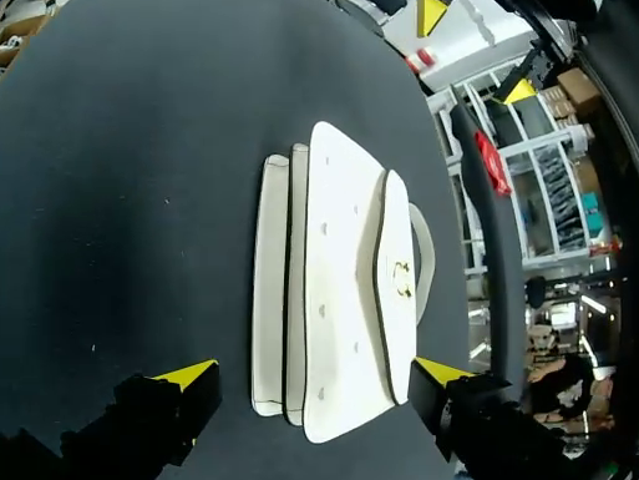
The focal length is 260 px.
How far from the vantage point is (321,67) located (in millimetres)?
299

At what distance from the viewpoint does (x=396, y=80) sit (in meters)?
0.465

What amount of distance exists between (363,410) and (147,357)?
137 millimetres

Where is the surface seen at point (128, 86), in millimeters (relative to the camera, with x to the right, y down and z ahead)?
(-145, -125, 139)

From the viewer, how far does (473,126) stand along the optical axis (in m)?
0.990

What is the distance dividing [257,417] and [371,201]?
0.575 feet

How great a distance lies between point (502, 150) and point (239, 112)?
122.30 inches

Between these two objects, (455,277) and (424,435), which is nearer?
(424,435)

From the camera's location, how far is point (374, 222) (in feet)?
0.596

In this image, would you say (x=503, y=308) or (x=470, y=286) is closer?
(x=503, y=308)

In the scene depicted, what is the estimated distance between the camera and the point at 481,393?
58mm

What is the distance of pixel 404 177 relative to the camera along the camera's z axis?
1.167 feet

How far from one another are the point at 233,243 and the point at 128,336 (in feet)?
0.306

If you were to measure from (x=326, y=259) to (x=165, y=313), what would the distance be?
10.2 cm

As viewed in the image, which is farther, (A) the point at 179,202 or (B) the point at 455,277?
(B) the point at 455,277

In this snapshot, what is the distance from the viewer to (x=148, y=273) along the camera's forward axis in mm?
133

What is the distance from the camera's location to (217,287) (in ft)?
0.525

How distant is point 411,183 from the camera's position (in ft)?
1.208

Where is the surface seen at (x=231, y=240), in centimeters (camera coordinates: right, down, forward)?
(-6.1, -0.1, 17.4)

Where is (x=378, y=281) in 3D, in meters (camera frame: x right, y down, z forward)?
(0.037, 0.026, 0.163)

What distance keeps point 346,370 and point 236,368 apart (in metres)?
0.074

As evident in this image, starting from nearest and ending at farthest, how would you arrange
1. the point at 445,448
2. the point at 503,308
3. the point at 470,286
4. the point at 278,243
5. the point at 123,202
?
the point at 445,448 < the point at 123,202 < the point at 278,243 < the point at 503,308 < the point at 470,286

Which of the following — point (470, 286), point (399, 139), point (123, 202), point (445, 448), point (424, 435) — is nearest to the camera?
point (445, 448)
